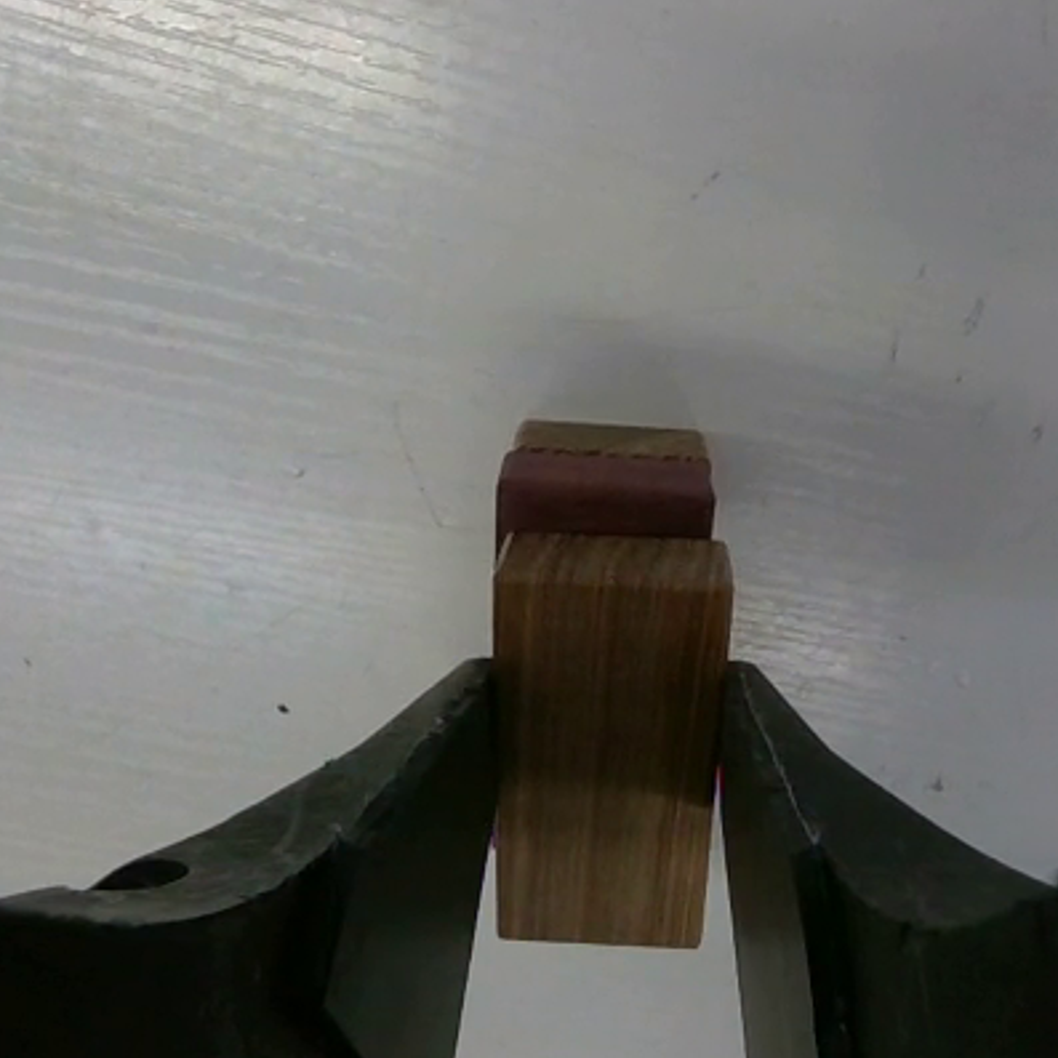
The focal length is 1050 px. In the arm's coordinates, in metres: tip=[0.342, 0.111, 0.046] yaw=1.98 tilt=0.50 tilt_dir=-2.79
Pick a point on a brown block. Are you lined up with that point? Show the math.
Brown block: pixel (608, 624)
Going straight down, the gripper lands at: (606, 686)
Gap right in the picture: about 0.000 m
Gap up in the picture: about 0.014 m
Picture right, in the arm's axes = (cos(yaw), sin(yaw)) = (cos(1.98), sin(1.98)) = (-0.398, 0.917)
Picture up, in the arm's axes = (-sin(yaw), cos(yaw)) = (-0.917, -0.398)
Move = gap right * picture right + gap up * picture up = 0.000 * (-0.398, 0.917) + 0.014 * (-0.917, -0.398) = (-0.013, -0.006) m
Target = tip + move = (0.342, 0.111) + (-0.013, -0.006) = (0.329, 0.105) m
Distance to move = sqrt((-0.013)^2 + (-0.006)^2) = 0.014 m
Lined up (within 0.02 m)? 0.014 < 0.02, so yes
